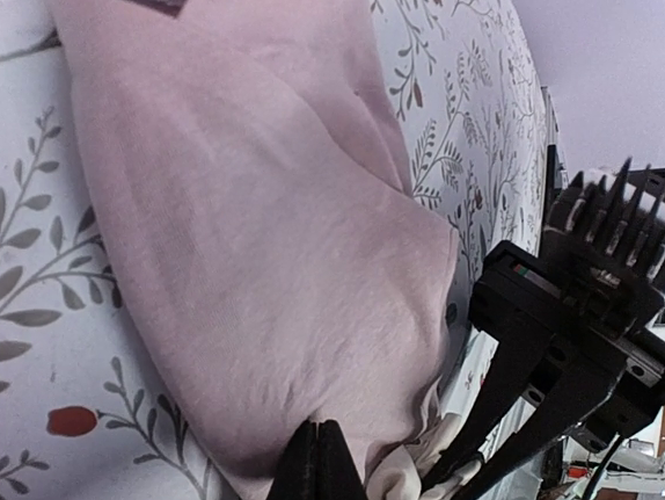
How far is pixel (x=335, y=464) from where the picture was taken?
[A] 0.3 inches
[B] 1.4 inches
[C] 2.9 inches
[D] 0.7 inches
[C] 2.9 inches
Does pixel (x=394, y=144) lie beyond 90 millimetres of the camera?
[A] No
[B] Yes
[B] Yes
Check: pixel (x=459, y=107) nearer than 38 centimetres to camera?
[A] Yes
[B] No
[A] Yes
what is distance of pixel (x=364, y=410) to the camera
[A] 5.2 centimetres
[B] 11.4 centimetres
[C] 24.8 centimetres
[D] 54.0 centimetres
[B] 11.4 centimetres
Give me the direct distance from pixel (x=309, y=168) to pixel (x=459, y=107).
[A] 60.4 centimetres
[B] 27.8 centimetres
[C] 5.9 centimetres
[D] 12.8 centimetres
[D] 12.8 centimetres
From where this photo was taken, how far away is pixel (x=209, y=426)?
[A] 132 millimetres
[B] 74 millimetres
[B] 74 millimetres
